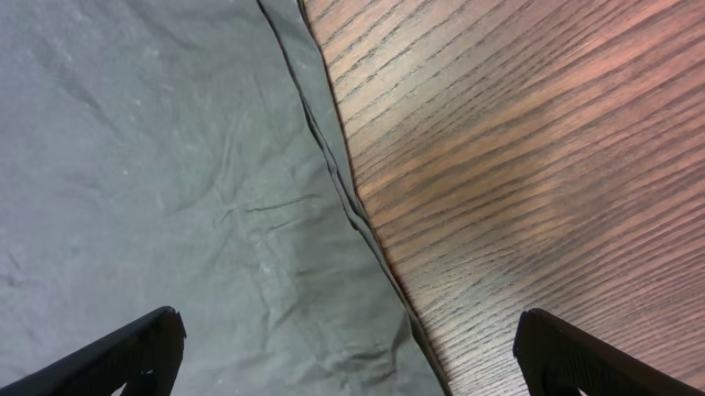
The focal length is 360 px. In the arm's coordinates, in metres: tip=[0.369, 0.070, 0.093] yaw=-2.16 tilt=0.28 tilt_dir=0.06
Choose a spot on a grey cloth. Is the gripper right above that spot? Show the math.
Grey cloth: at (180, 204)
Spot straight below the gripper: (383, 224)
Error right in the picture ≈ -0.121 m
Error up in the picture ≈ 0.005 m
Picture right, in the arm's axes = (cos(yaw), sin(yaw)) = (cos(-2.16), sin(-2.16)) = (-0.556, -0.831)
Picture up, in the arm's axes = (-sin(yaw), cos(yaw)) = (0.831, -0.556)
Move = error right × picture right + error up × picture up = -0.121 × (-0.556, -0.831) + 0.005 × (0.831, -0.556) = (0.071, 0.098) m
Target = tip + move = (0.369, 0.070) + (0.071, 0.098) = (0.440, 0.168) m
Distance to move = √(0.071² + 0.098²) = 0.121 m
Lined up (within 0.02 m)? 0.121 ≥ 0.02, so no
